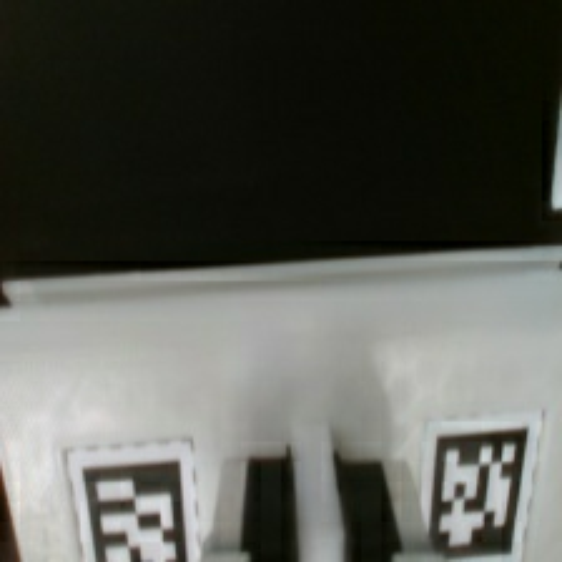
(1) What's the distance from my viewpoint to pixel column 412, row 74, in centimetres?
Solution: Pixel column 412, row 74 sits about 8 centimetres away.
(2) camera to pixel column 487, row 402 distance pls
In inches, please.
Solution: Roughly 4 inches from the viewpoint.
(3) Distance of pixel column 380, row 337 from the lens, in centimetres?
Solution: Around 11 centimetres.
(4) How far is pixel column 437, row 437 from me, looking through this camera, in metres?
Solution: The depth is 0.12 metres.
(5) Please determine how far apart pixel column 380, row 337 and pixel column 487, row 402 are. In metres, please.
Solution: My estimate is 0.03 metres.
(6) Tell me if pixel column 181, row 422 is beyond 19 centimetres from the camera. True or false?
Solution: False
